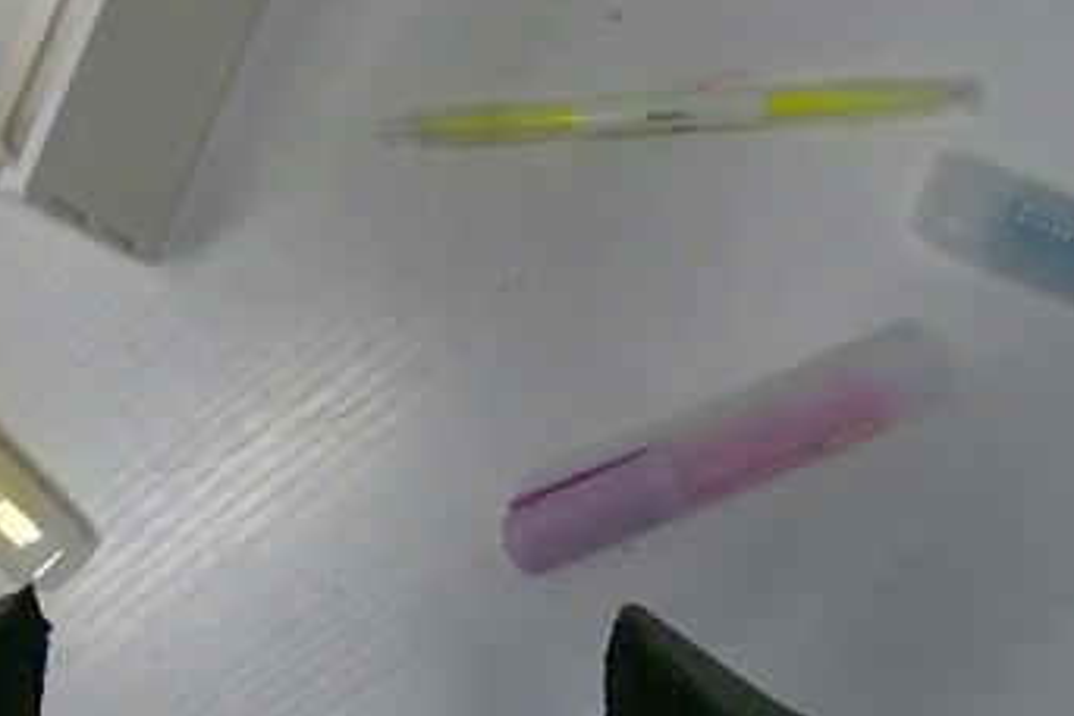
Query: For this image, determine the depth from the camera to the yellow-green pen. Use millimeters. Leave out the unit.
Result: 324
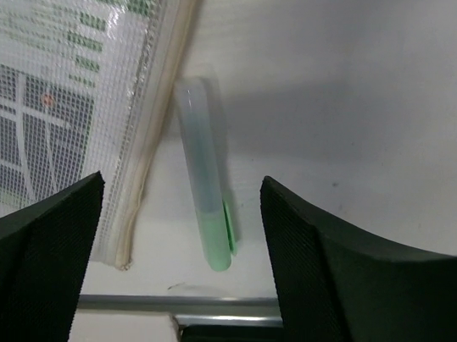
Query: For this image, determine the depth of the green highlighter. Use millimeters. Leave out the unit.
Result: 193
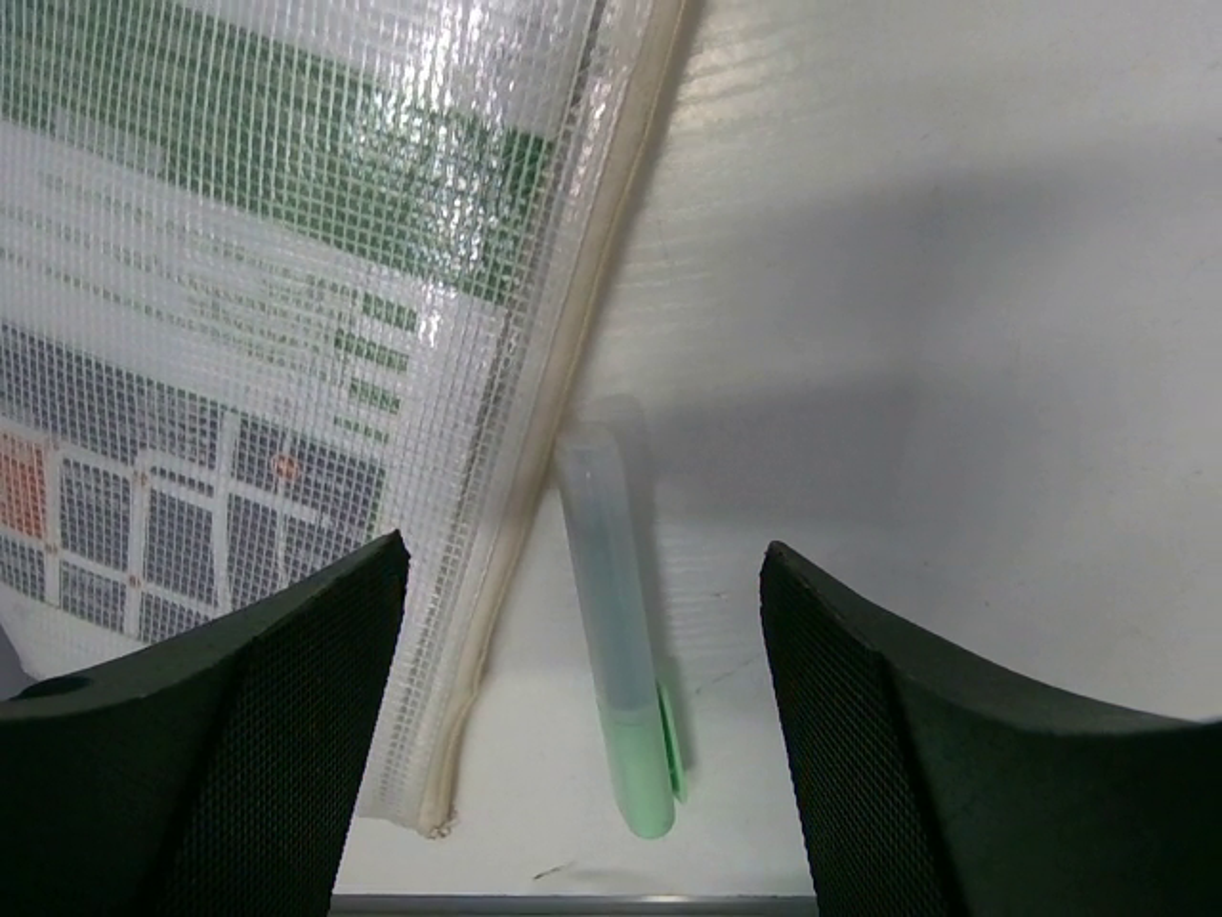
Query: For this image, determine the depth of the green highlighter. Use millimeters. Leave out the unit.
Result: 196
